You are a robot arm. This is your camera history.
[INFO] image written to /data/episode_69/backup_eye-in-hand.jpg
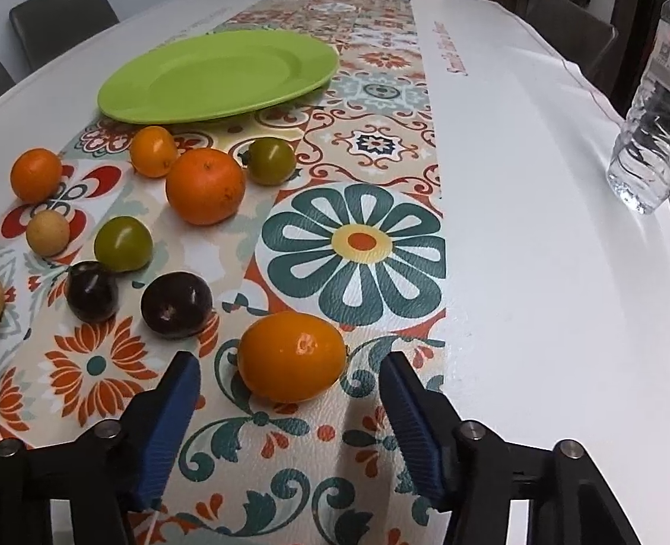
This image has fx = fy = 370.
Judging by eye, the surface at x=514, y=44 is 0.474 m from the camera.
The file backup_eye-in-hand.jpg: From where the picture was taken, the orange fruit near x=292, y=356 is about 0.113 m away.
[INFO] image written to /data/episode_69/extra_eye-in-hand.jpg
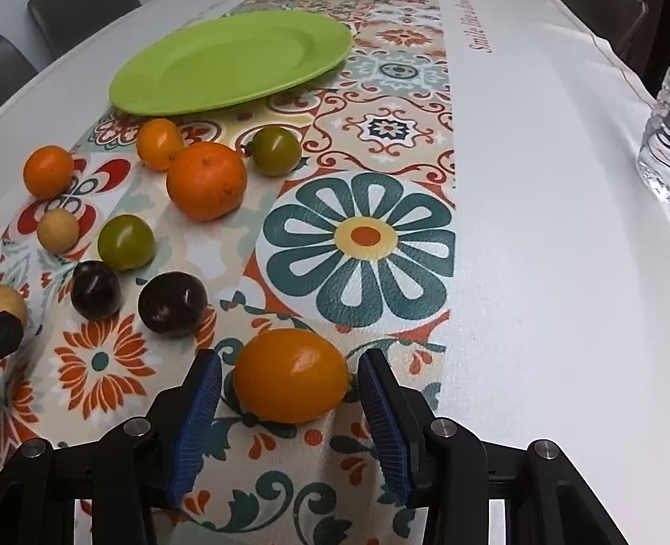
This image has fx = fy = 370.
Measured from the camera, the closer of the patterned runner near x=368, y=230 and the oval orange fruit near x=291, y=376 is the oval orange fruit.
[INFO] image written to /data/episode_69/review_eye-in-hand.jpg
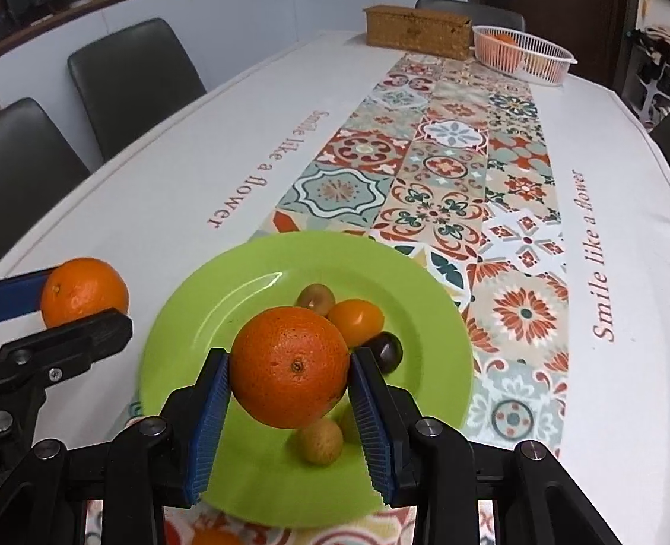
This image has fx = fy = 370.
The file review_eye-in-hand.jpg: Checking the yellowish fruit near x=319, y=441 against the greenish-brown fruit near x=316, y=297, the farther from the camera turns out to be the greenish-brown fruit.
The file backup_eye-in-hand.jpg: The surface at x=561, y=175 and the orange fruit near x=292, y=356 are 0.243 m apart.
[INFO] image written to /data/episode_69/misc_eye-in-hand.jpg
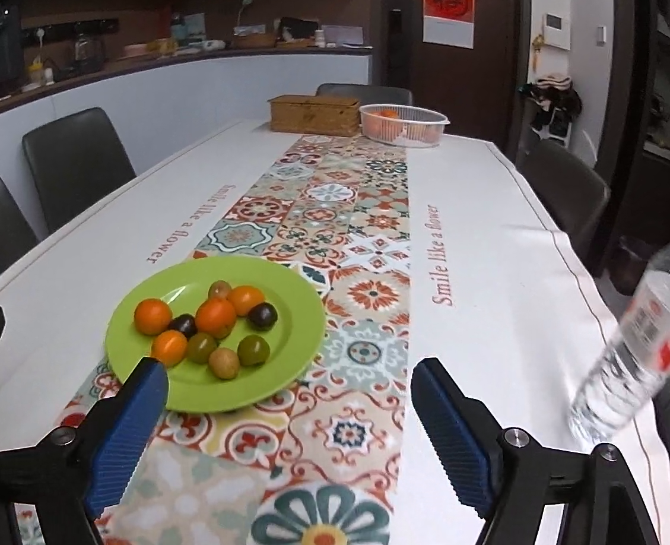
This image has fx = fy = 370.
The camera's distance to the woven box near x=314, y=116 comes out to 0.961 m.
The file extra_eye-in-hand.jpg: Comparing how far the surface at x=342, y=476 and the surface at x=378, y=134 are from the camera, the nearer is the surface at x=342, y=476.
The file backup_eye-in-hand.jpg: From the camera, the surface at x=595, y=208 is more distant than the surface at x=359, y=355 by 0.075 m.
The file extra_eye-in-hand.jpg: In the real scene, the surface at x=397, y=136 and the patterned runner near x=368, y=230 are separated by 0.078 m, point to point.
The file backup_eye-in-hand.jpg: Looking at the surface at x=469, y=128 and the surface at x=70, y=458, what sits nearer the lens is the surface at x=70, y=458.
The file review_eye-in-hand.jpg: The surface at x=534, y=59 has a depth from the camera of 0.582 m.
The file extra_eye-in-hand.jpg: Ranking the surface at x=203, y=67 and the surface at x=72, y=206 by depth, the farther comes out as the surface at x=203, y=67.
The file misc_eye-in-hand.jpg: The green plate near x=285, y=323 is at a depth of 0.350 m.
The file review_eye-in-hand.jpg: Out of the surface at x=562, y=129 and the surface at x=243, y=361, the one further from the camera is the surface at x=562, y=129.
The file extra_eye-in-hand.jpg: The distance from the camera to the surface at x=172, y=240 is 0.170 m.
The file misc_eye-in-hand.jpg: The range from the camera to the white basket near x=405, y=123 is 0.863 m.
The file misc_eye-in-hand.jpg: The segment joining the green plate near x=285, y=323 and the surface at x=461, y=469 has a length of 0.283 m.
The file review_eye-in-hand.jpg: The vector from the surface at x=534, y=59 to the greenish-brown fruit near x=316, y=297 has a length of 0.714 m.
